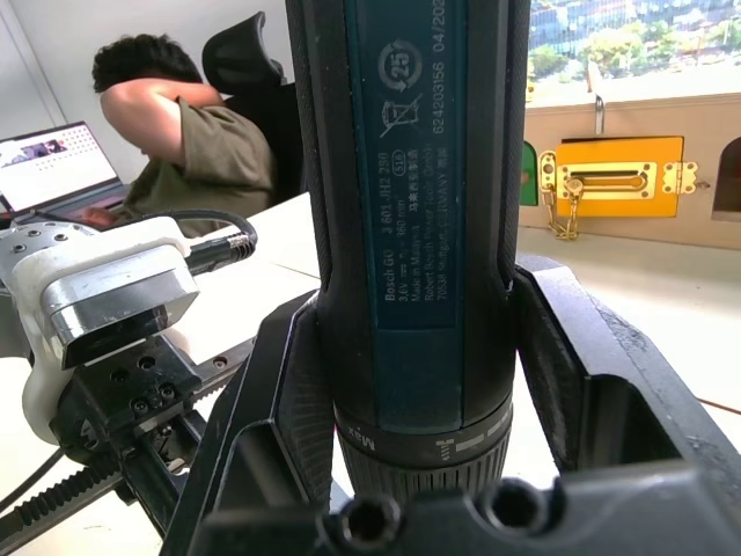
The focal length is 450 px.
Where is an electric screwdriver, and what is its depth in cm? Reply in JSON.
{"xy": [410, 86], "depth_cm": 6.2}
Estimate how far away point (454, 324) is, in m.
0.074
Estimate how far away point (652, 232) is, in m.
0.402
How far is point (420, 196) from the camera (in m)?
0.066
